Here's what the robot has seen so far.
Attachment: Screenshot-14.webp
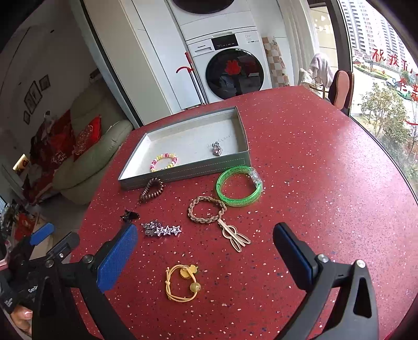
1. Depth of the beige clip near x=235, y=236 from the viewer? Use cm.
Approximately 20.2 cm
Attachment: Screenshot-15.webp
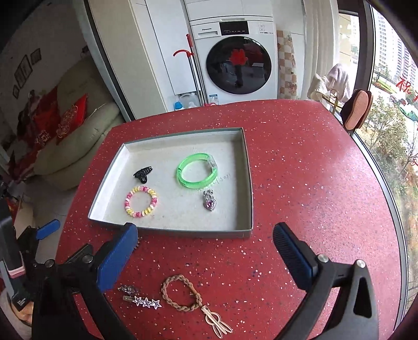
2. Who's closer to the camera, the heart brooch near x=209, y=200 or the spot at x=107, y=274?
The spot at x=107, y=274
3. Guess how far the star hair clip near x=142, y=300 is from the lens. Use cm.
Approximately 17.1 cm
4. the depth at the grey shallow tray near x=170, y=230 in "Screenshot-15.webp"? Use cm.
Approximately 20.5 cm
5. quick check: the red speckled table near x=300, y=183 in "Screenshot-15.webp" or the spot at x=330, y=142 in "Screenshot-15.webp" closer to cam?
The red speckled table near x=300, y=183 in "Screenshot-15.webp"
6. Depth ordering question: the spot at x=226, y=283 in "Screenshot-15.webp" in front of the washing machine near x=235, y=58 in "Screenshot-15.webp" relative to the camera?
Yes
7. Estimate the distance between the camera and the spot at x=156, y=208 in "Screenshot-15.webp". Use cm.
Approximately 26.9 cm
